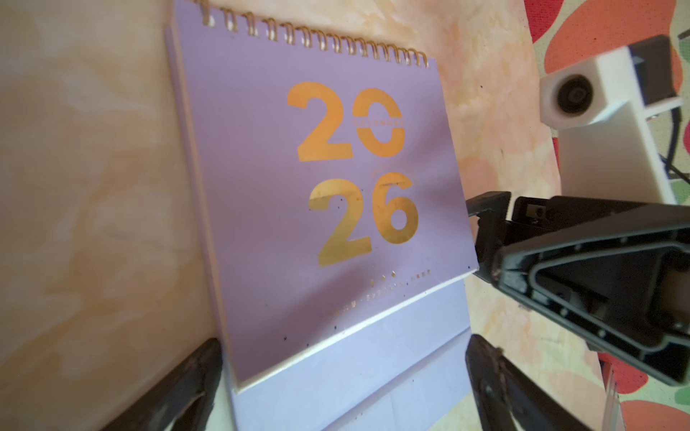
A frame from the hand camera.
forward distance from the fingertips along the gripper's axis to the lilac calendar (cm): 3.4
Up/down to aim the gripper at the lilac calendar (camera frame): up
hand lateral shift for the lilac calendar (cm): left by 0.2
